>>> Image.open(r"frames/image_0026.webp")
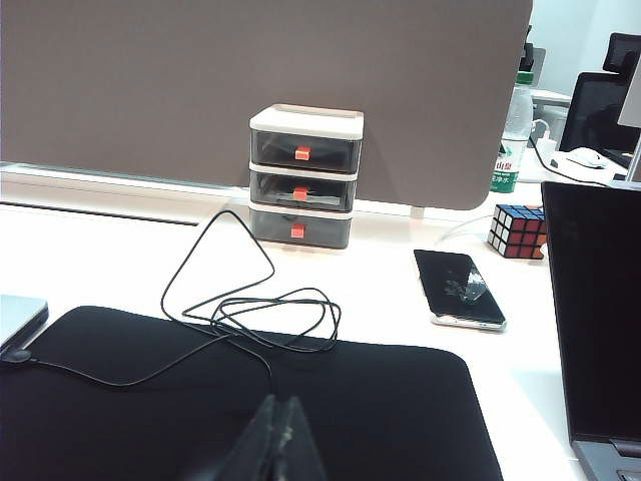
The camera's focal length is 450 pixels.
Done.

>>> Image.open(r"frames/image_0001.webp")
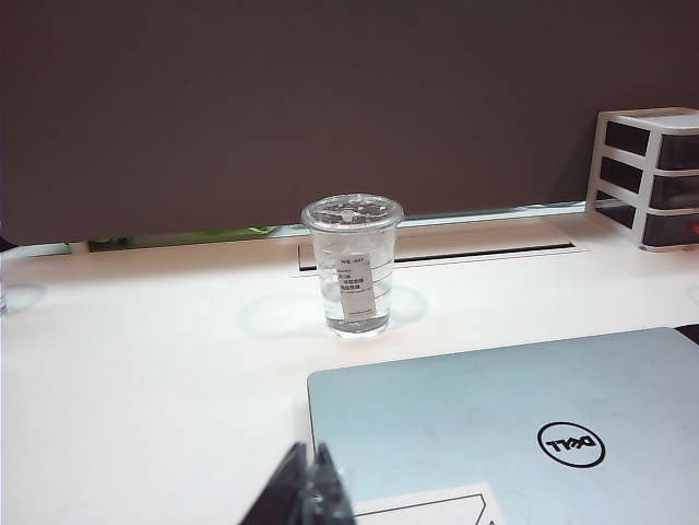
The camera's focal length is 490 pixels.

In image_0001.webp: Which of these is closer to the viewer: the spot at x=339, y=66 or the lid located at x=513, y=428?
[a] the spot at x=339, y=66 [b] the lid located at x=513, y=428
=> [b] the lid located at x=513, y=428
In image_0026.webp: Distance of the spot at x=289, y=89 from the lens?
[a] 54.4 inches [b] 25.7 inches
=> [b] 25.7 inches
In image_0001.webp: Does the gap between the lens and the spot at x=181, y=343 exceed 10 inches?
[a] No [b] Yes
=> [b] Yes
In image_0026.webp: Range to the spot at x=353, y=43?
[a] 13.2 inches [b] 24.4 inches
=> [b] 24.4 inches
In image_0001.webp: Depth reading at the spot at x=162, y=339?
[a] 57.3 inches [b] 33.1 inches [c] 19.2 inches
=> [c] 19.2 inches
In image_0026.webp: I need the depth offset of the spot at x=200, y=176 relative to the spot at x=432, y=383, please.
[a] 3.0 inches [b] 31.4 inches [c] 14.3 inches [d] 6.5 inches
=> [c] 14.3 inches
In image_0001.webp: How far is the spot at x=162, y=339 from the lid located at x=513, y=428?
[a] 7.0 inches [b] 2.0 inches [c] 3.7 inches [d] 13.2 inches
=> [d] 13.2 inches
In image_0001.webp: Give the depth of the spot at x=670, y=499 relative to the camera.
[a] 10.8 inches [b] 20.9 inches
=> [a] 10.8 inches
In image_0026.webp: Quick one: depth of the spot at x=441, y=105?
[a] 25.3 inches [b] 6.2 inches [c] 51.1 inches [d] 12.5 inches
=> [a] 25.3 inches
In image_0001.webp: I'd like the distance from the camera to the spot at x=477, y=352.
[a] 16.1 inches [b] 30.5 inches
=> [a] 16.1 inches
